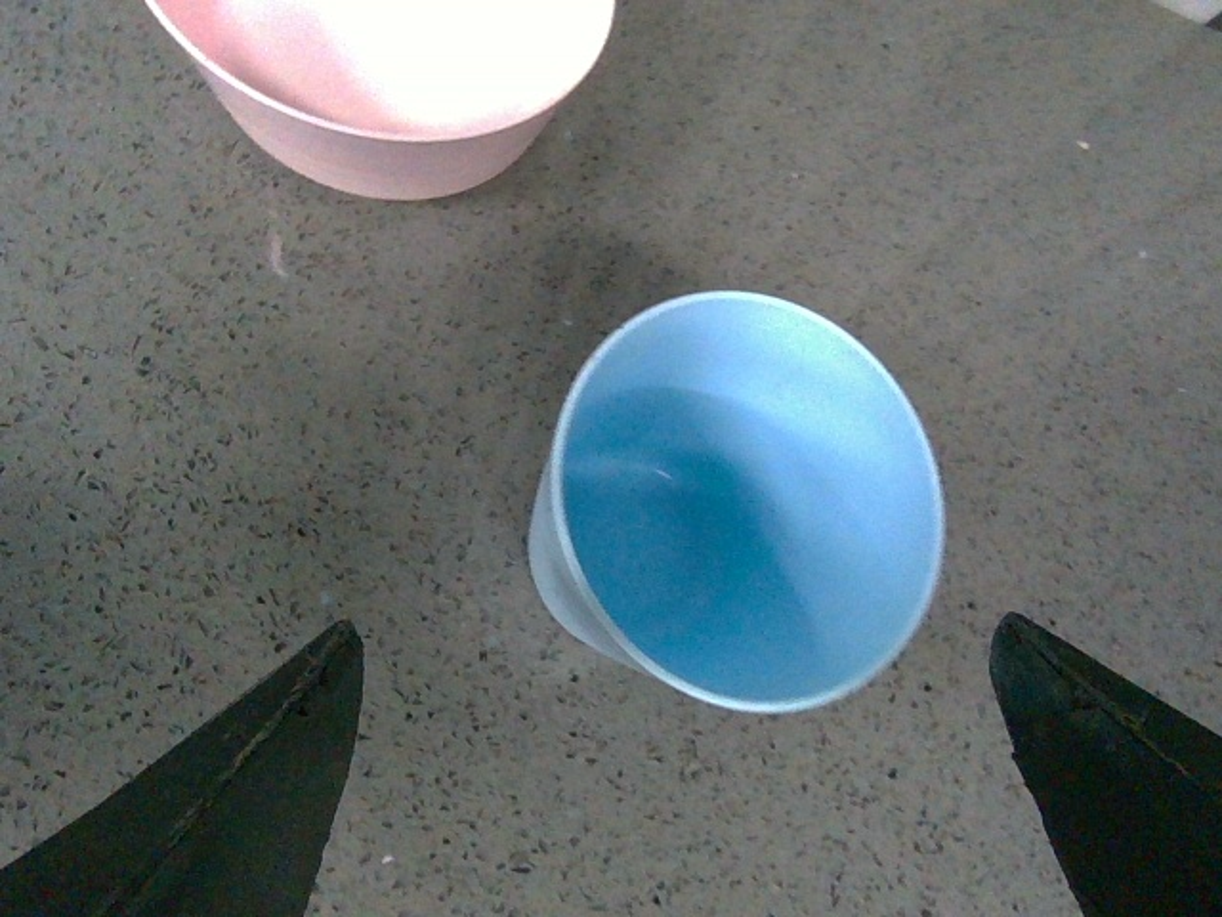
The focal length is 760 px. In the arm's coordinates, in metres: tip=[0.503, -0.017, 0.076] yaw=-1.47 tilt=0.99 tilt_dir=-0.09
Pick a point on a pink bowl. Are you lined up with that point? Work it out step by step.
Pink bowl: at (440, 161)
Going straight down, the gripper lands at: (615, 670)
Error right in the picture ≈ -0.039 m
Error up in the picture ≈ 0.129 m
Picture right, in the arm's axes = (cos(yaw), sin(yaw)) = (cos(-1.47), sin(-1.47)) = (0.101, -0.995)
Picture up, in the arm's axes = (-sin(yaw), cos(yaw)) = (0.995, 0.101)
Move = error right × picture right + error up × picture up = -0.039 × (0.101, -0.995) + 0.129 × (0.995, 0.101) = (0.124, 0.052) m
Goal = tip + move = (0.503, -0.017) + (0.124, 0.052) = (0.627, 0.035) m
Distance to move = √(0.124² + 0.052²) = 0.134 m
Lined up (within 0.02 m)? 0.134 ≥ 0.02, so no
